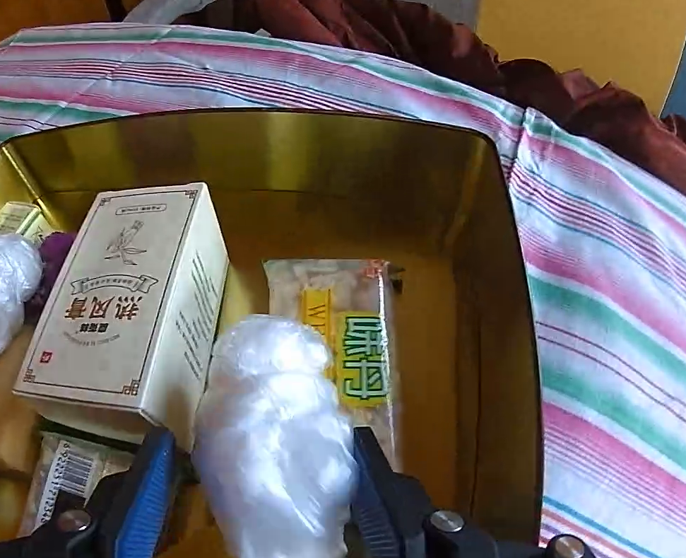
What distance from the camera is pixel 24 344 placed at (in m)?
0.139

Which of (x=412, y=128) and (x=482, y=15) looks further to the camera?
(x=482, y=15)

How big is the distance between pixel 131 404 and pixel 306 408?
0.051 metres

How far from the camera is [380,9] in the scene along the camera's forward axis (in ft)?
1.349

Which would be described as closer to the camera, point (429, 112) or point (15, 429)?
point (15, 429)

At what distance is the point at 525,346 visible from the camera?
0.421 ft

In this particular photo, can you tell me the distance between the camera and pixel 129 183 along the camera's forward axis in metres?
0.236

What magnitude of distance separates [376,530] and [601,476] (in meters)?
0.130

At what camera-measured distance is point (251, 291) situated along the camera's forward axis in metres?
0.197

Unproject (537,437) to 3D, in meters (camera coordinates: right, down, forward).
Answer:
(0.057, 0.042, 0.109)

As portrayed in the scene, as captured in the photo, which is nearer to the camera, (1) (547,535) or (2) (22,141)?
(1) (547,535)

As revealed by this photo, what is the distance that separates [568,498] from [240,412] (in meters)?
0.141

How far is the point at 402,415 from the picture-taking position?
0.166 metres

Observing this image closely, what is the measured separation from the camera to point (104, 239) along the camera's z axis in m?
0.149

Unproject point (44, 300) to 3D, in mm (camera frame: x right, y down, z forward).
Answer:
(-126, 7, 154)

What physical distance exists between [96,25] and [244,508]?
0.584 m

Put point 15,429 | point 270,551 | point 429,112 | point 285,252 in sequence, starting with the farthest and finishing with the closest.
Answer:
point 429,112
point 285,252
point 15,429
point 270,551

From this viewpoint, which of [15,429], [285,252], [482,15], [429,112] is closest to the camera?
[15,429]

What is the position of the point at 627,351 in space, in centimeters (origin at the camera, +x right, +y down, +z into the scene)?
(14.9, 3.2, 18.6)

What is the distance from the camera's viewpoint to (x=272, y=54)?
0.331 m

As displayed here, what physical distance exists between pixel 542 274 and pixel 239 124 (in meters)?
0.171

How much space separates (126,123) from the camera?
199mm
